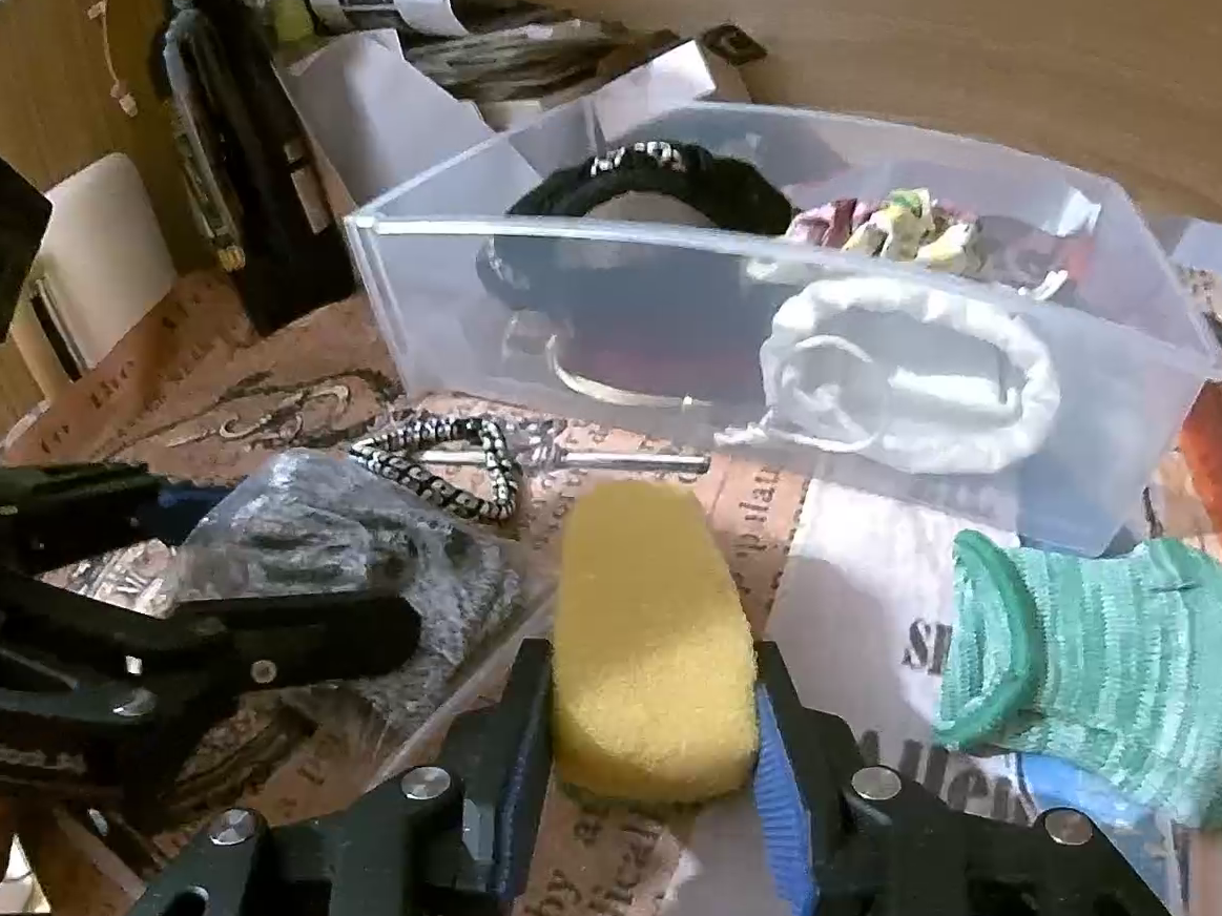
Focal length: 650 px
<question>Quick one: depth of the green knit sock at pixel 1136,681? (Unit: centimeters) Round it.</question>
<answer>The range from the camera to the green knit sock at pixel 1136,681 is 11 cm.</answer>
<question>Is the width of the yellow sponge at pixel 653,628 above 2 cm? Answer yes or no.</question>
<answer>yes</answer>
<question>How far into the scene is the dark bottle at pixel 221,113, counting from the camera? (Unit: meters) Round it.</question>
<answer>The depth of the dark bottle at pixel 221,113 is 0.24 m.</answer>
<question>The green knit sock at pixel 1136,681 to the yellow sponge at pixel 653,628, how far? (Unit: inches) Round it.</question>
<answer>Straight-line distance, the green knit sock at pixel 1136,681 to the yellow sponge at pixel 653,628: 4 in.</answer>
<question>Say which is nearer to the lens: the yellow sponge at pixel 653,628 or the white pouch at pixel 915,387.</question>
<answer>In this photo, of the yellow sponge at pixel 653,628 and the white pouch at pixel 915,387, the one closer to the camera is the yellow sponge.</answer>
